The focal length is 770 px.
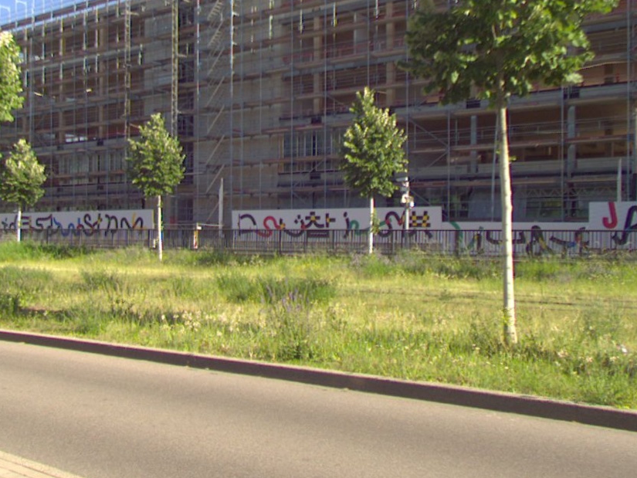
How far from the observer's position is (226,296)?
16.0 m

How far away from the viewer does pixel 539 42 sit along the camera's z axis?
8520 millimetres

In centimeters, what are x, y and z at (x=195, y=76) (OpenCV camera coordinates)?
(-942, -1204, 5794)

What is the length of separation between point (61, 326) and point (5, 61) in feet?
19.2

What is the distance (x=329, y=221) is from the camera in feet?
157

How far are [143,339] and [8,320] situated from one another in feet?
10.3

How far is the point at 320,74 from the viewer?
52238 mm

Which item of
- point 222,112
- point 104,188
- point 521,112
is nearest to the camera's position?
point 521,112

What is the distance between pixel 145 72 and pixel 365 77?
1817 cm

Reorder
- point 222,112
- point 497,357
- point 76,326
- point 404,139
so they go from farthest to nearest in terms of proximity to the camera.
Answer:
point 222,112 → point 404,139 → point 76,326 → point 497,357

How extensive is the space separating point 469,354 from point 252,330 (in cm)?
317

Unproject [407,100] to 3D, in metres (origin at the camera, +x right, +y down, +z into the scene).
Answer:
(5.38, -8.39, 48.97)

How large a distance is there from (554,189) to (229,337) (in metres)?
37.7

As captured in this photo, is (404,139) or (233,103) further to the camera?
(233,103)

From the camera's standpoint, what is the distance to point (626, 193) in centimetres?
4228

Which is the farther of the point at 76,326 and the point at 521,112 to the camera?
the point at 521,112

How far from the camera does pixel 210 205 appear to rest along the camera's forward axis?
5712cm

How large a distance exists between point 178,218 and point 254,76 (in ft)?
44.7

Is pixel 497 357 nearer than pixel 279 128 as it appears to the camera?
Yes

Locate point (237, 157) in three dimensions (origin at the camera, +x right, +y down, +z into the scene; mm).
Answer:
(-5938, -5771, 55816)

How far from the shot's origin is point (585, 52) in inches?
357

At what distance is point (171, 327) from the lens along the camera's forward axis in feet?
35.6

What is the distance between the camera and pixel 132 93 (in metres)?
61.6
